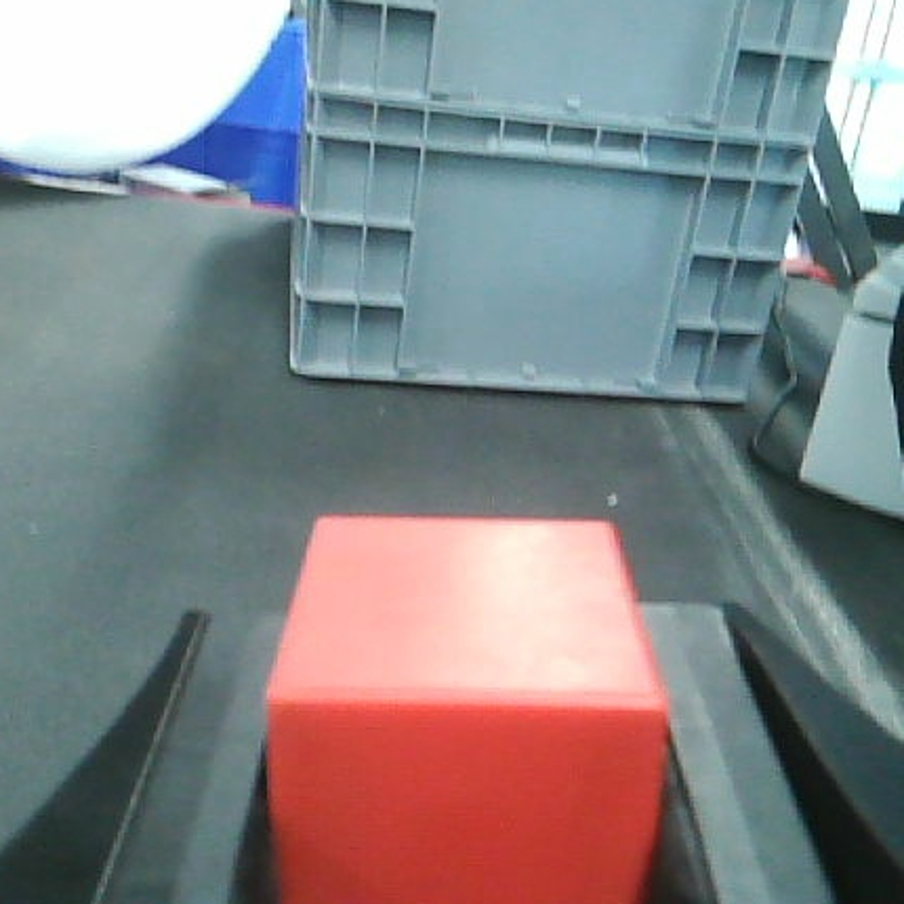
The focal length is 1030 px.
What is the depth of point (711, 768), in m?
0.090
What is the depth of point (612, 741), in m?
0.089
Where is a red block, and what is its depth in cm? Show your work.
Pixel: (465, 696)
Opposite edges: (270, 725), (665, 725)
Size in pixels = 665 − 270 = 395 px
Actual size ≈ 3.3 cm
Depth = focal length × actual size / size in pixels = 1030 × 3.3 / 395 = 8.6 cm
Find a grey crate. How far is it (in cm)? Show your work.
Pixel: (663, 28)
Opposite edges: (314, 31), (839, 31)
Size in pixels = 839 − 314 = 525 px
Actual size ≈ 39.0 cm
Depth = focal length × actual size / size in pixels = 1030 × 39.0 / 525 = 76.5 cm
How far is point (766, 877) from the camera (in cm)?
8.0
